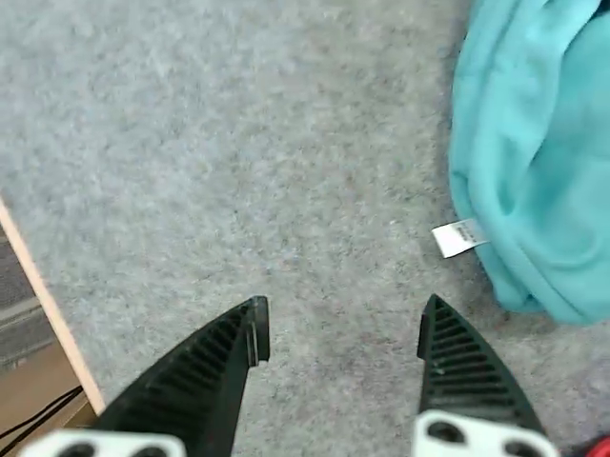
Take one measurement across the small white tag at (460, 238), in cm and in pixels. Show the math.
Real span ~ 1.3 cm
Edge pixels: (453, 222), (466, 250)
Span in pixels = sqrt((466 - 453)**2 + (250 - 222)**2) = 31 px
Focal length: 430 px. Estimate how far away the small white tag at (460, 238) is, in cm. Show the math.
Depth = focal length * real span / span in pixels = 430 * 1.3 / 31 = 18.0 cm
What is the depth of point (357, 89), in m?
0.183
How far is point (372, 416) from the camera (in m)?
0.202
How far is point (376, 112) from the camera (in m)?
0.184
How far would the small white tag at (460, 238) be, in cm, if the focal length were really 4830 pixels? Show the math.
Depth = focal length * real span / span in pixels = 4830 * 1.3 / 31 = 202.5 cm
